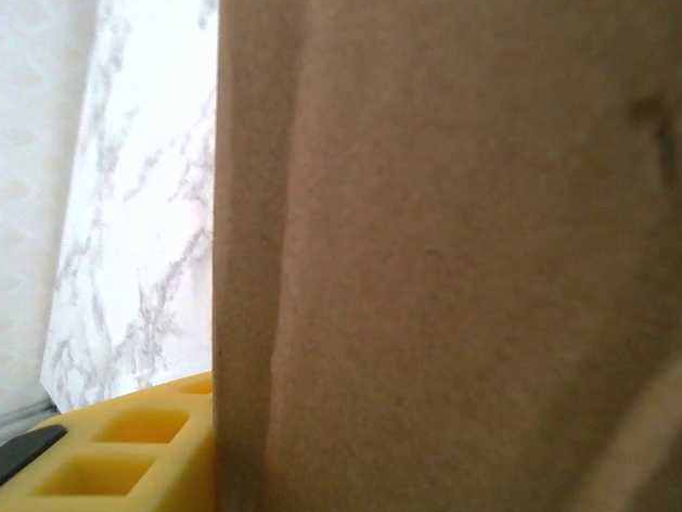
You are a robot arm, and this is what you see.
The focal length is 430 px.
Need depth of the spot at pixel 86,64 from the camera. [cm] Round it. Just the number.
46
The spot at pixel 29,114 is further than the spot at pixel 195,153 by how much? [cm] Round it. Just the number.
7
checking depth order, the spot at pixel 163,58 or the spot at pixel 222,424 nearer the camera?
spot at pixel 222,424
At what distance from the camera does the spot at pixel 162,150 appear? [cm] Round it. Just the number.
40
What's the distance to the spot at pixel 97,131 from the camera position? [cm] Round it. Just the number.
46
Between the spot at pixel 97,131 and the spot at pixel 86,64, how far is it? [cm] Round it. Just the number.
8
